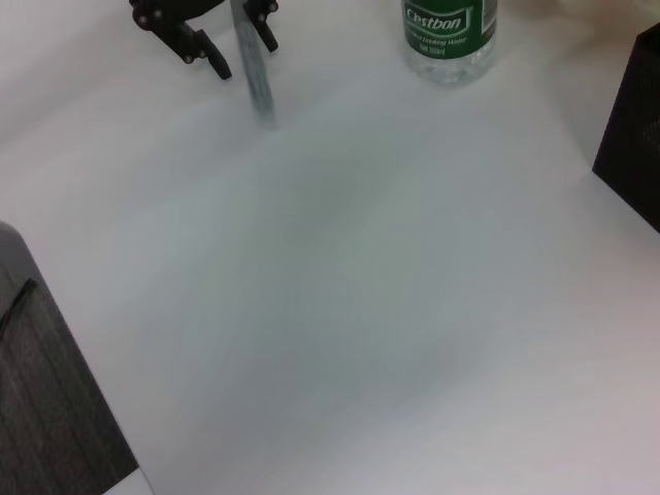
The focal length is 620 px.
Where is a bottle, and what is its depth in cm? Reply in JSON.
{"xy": [450, 33], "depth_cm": 38.1}
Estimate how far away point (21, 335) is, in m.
1.39
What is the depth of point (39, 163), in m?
0.46
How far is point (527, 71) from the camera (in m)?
0.42
